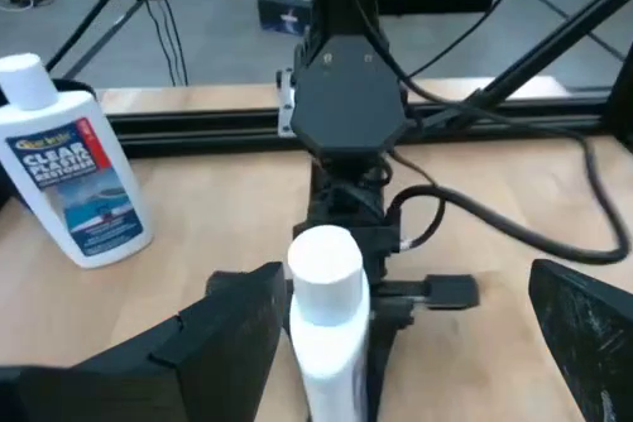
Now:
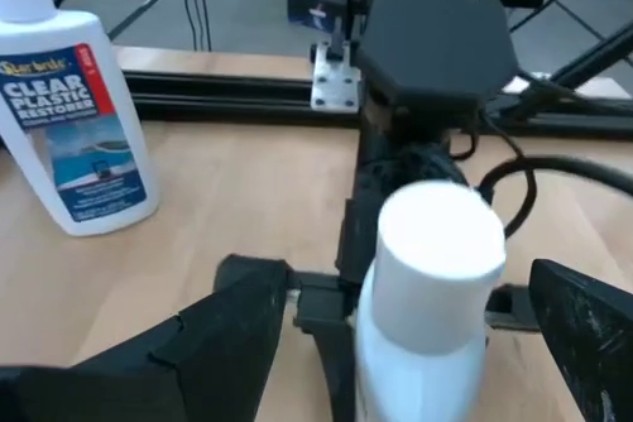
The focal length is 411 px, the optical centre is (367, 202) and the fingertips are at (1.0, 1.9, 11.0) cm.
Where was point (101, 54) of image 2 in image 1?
[97, 124]
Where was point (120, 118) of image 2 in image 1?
[116, 169]
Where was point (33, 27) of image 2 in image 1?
[43, 111]
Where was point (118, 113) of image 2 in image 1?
[114, 166]
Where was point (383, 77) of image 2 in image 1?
[310, 140]
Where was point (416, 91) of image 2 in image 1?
[333, 149]
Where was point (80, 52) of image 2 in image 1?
[80, 124]
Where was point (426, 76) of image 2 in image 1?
[342, 140]
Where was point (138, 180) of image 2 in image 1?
[135, 217]
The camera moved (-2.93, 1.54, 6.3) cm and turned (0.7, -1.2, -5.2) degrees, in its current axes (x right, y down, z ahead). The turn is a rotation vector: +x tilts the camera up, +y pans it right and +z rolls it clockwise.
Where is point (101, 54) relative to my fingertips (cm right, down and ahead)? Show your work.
Match in image 1: (97, 124)
Lens distortion: small
Corrected for the turn = (97, 124) rotated by (-0.7, 1.2, 5.2) degrees = (118, 107)
Shift in y = 107 - 54 = 53 px
Pixels from centre = 107 - 202 = -95 px
Depth = (focal length * move down - pixels from centre * move ahead) / shift = (411 * 1.54 - (-95) * 6.3) / 53 = (632.94 - (-598.5)) / 53 = 1231.44 / 53 = 23.2 cm
Right of the camera ~ -15.2 cm
Down from the camera ~ -8.5 cm
Offset = (right, down, depth) - fingertips = (-15.2, -8.5, 23.2) - (1.0, 1.9, 11.0) = (-16.2, -10.4, 12.2) cm
Between the fingers? no
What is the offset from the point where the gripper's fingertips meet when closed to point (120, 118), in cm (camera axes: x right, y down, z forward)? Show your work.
Match in image 1: (116, 169)
Lens distortion: small
Corrected for the turn = (116, 169) rotated by (-0.7, 1.2, 5.2) degrees = (132, 153)
Shift in y = 153 - 118 = 35 px
Pixels from centre = 153 - 202 = -49 px
Depth = (focal length * move down - pixels from centre * move ahead) / shift = (411 * 1.54 - (-49) * 6.3) / 35 = (632.94 - (-308.7)) / 35 = 941.64 / 35 = 26.9 cm
Right of the camera ~ -16.3 cm
Down from the camera ~ -5.6 cm
Offset = (right, down, depth) - fingertips = (-16.3, -5.6, 26.9) - (1.0, 1.9, 11.0) = (-17.3, -7.5, 15.9) cm
Between the fingers? no
